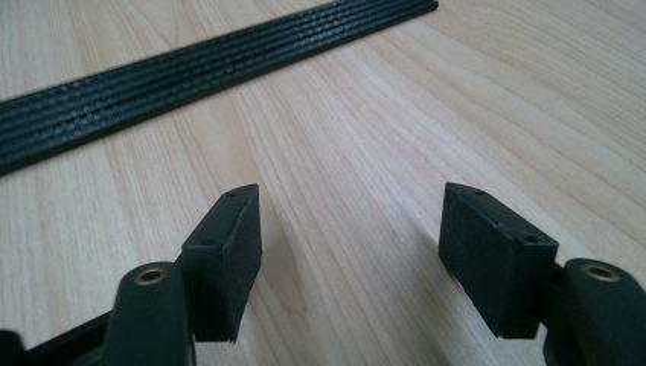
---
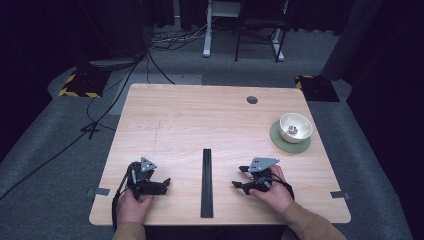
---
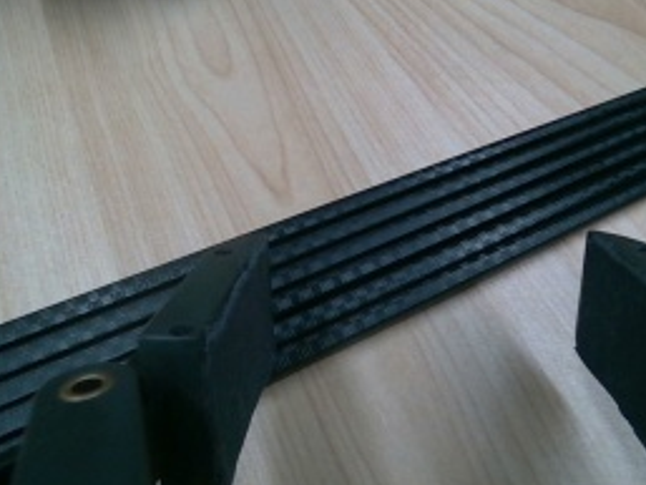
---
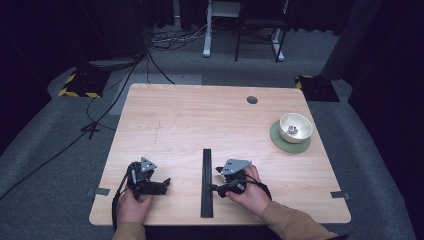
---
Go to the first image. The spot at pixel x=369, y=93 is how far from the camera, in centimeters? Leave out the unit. 14.4
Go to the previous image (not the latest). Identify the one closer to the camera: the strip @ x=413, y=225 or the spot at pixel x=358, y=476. spot at pixel x=358, y=476
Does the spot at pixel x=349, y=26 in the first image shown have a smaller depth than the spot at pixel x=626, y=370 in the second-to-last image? no
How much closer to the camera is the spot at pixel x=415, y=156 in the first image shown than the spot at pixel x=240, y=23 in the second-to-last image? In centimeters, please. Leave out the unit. 4.8
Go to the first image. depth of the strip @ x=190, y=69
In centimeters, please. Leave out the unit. 14.9
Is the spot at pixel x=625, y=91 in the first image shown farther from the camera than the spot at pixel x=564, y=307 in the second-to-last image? yes
